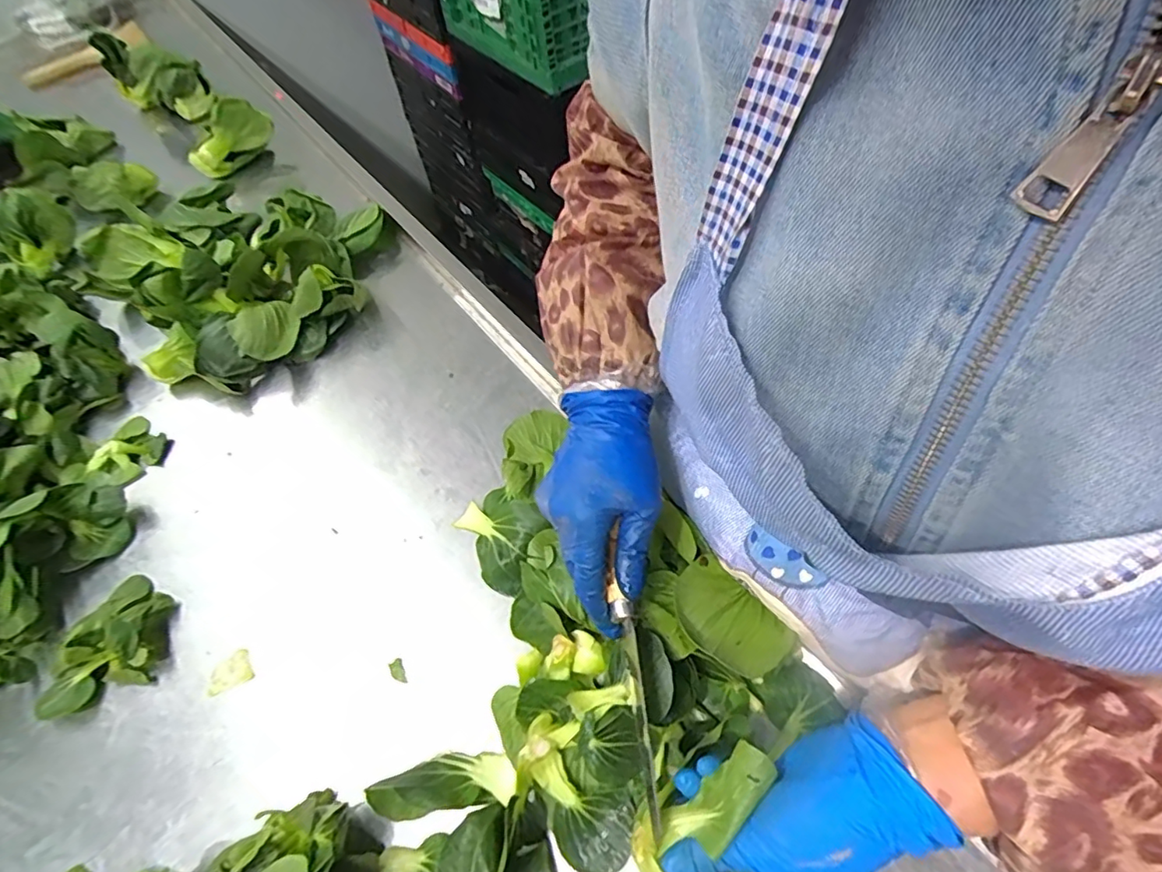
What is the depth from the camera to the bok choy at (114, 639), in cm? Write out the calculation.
Edge pixels: (37, 717), (174, 599)
Physical span across the line of sight ~ 13.0 cm
Apparent span = sqrt((174 - 37)**2 + (717 - 599)**2) = 181 px
Focal length ~ 570 px
Distance from the camera = focal length * physical span / apparent span = 570 * 13.0 / 181 = 40.9 cm
